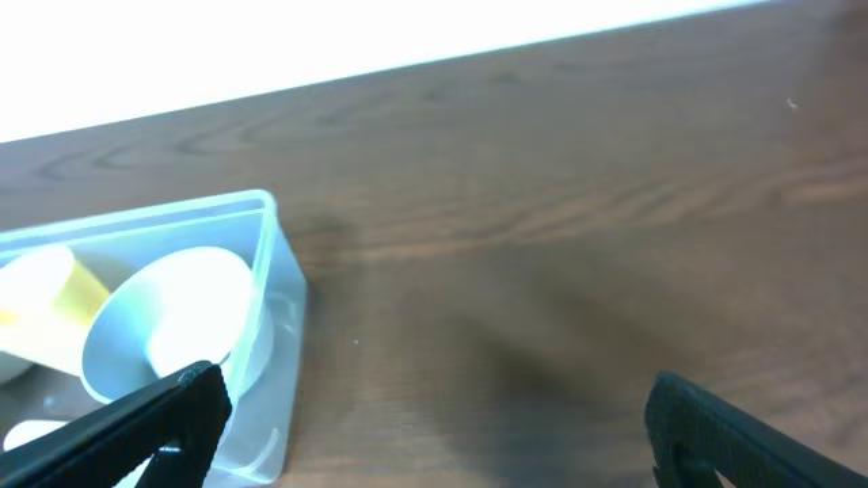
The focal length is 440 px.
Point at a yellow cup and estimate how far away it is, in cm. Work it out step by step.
Position in the image: (52, 293)
Endpoints: (27, 358), (67, 247)
Size in the image = √((67 − 27)² + (358 − 247)²) = 118 px
True size ≈ 8.0 cm
Distance from the camera = focal length × true size / size in the image = 440 × 8.0 / 118 = 29.8 cm
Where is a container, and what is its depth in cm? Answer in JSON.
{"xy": [115, 241], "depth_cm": 32.5}
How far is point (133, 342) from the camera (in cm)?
32.7
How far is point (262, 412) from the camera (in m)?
0.276
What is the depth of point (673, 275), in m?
0.329
